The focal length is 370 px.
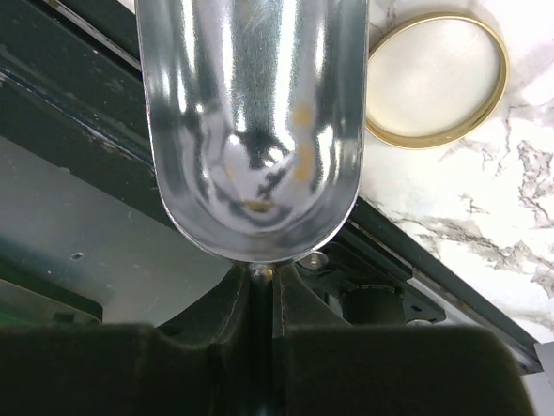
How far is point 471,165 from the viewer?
0.266 meters

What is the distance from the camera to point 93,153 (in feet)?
0.973

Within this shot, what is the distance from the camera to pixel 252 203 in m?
0.121

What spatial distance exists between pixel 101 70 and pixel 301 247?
20.5 centimetres

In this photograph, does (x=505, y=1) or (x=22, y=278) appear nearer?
(x=505, y=1)

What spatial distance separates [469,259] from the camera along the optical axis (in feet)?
1.148

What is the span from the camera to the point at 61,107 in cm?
26.7

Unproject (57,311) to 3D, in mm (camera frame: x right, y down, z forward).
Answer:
(-290, 137, 485)

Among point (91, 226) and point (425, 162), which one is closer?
point (425, 162)

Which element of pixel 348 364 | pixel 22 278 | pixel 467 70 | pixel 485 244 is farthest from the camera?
pixel 22 278

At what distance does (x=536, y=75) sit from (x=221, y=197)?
208 mm

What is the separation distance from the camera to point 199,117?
0.118 m

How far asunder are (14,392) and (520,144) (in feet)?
0.965

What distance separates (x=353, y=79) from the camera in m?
0.119

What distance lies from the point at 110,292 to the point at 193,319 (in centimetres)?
45.4

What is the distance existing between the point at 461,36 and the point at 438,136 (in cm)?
6.7

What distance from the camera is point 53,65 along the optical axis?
244mm

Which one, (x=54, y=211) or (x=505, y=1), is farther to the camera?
(x=54, y=211)

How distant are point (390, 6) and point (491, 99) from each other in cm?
8.7

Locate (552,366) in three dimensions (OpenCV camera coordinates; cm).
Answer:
(37.4, 21.5, 48.9)

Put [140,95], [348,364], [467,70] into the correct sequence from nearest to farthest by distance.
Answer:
[348,364] < [467,70] < [140,95]

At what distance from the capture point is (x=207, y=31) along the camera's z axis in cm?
11.2

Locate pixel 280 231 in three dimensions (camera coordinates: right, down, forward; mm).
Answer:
(1, 8, 120)
